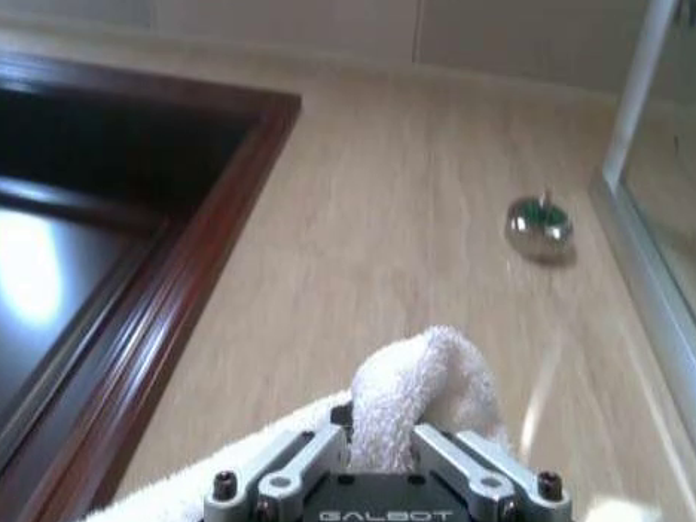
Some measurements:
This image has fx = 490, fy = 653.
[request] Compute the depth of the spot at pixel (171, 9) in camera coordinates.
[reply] 41.6 inches
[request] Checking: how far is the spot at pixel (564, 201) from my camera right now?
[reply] 28.4 inches
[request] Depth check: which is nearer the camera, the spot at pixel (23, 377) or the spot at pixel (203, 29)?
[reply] the spot at pixel (23, 377)
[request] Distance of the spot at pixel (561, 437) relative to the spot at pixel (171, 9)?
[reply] 39.6 inches
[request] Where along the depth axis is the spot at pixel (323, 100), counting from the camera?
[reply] 36.1 inches
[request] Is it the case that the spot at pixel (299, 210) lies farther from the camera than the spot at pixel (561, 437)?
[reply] yes
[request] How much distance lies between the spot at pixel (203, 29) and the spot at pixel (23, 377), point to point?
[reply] 27.2 inches
